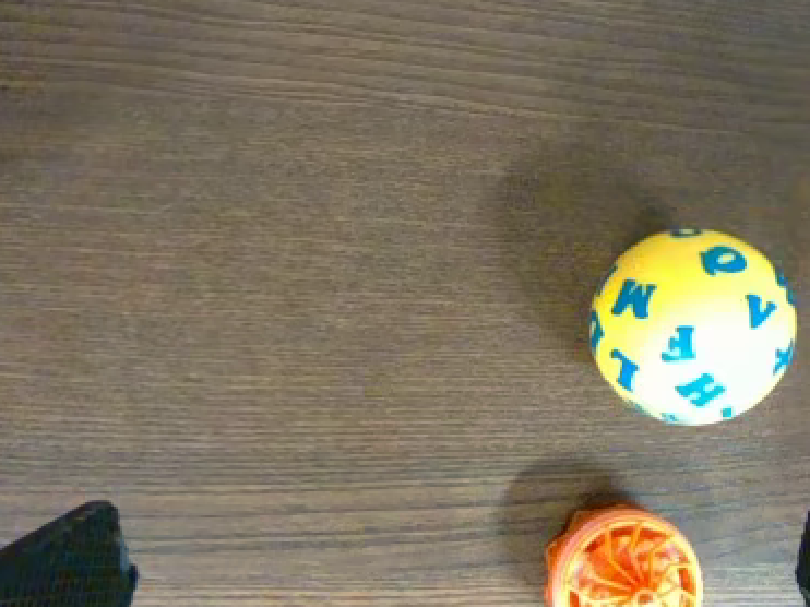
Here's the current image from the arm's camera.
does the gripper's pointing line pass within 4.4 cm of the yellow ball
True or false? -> false
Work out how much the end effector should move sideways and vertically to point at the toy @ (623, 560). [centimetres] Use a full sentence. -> The sideways and vertical offset from the gripper's axis to the toy @ (623, 560) is 5.1 cm right and 11.5 cm down.
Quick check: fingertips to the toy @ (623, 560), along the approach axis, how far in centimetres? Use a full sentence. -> The remaining forward travel before the fingers are even with the toy @ (623, 560) is 10.3 cm.
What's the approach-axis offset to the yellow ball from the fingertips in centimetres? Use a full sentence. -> Looking down the gripper's axis, the fingertips are behind the yellow ball by 11.5 cm.
